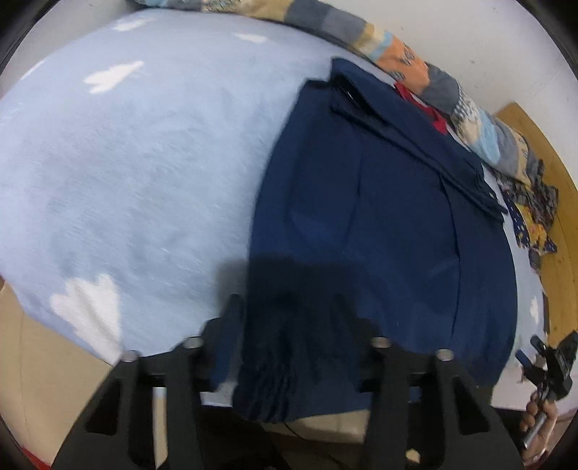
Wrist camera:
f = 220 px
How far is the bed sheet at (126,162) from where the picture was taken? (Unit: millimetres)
Depth: 133 mm.
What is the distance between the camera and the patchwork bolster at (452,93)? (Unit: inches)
The camera is 17.9 in from the patchwork bolster at (452,93).
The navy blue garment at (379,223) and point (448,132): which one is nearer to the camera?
The navy blue garment at (379,223) is closer.
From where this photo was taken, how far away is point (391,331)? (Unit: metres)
Maybe 0.155 m.
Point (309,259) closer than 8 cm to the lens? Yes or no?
no
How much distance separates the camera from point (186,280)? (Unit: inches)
Roughly 5.1 in from the viewpoint.
